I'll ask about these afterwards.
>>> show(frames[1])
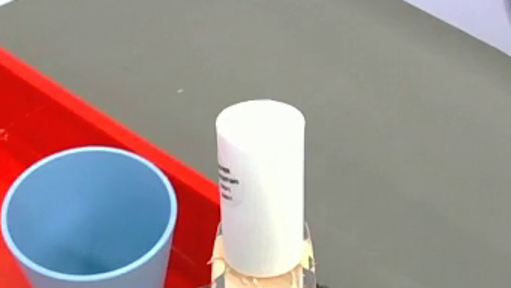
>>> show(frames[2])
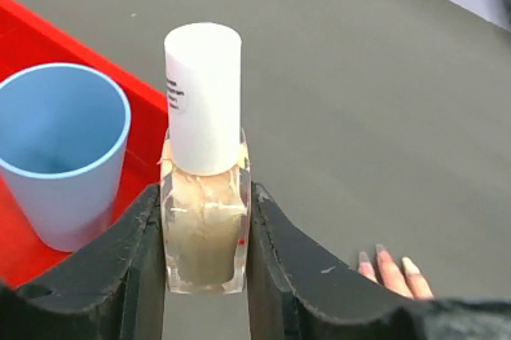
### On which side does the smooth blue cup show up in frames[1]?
left

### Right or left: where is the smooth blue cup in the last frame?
left

